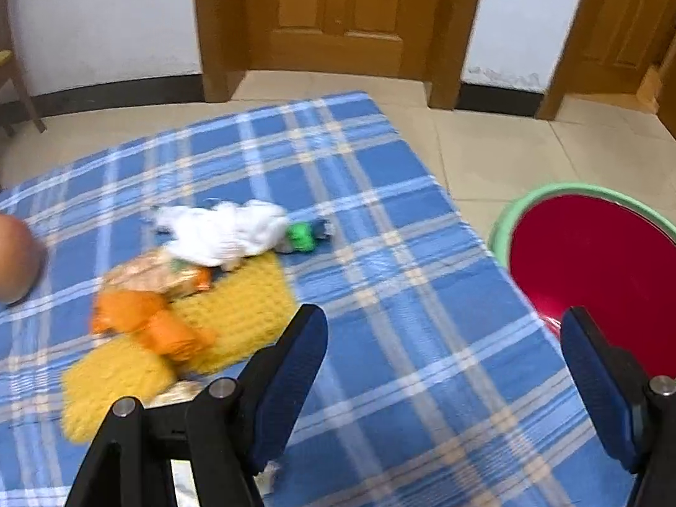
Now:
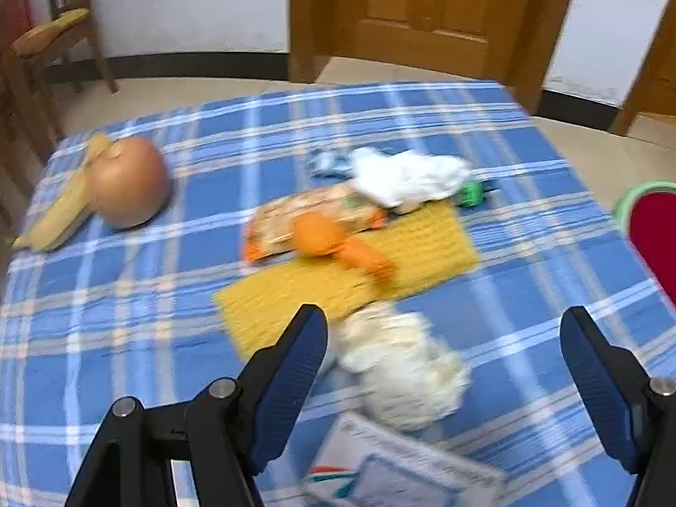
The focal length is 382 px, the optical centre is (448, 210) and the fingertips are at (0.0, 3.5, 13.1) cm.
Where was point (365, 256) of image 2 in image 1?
[165, 335]
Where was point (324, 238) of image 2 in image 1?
[129, 318]
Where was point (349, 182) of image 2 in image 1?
[169, 245]
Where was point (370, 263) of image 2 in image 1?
[166, 343]
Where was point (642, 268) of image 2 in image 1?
[521, 299]
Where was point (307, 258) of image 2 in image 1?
[129, 334]
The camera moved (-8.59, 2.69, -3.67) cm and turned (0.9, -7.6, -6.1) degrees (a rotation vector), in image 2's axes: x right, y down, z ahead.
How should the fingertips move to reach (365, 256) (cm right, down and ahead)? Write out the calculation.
In image 1: (165, 335)
Lens distortion: too large to triangulate
Estimated depth ≈ 20.1 cm
Right of the camera = (x - centre x) × depth / focal length = (365 - 448) × 20.1 / 382 = -4.4 cm
Down from the camera = (y - centre y) × depth / focal length = (256 - 210) × 20.1 / 382 = 2.4 cm
From the fingertips = (right, down, depth) - fingertips = (-4.4, 2.4, 20.1) - (0.0, 3.5, 13.1) = (-4.4, -1.1, 7.0) cm
Is that point where the fingertips would close? no
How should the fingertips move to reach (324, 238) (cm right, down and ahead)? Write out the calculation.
In image 1: (129, 318)
Lens distortion: too large to triangulate
Estimated depth ≈ 19.8 cm
Right of the camera ≈ -6.6 cm
Down from the camera ≈ 1.5 cm
From the fingertips = (right, down, depth) - fingertips = (-6.6, 1.5, 19.8) - (0.0, 3.5, 13.1) = (-6.6, -2.0, 6.7) cm
Is that point where the fingertips would close? no
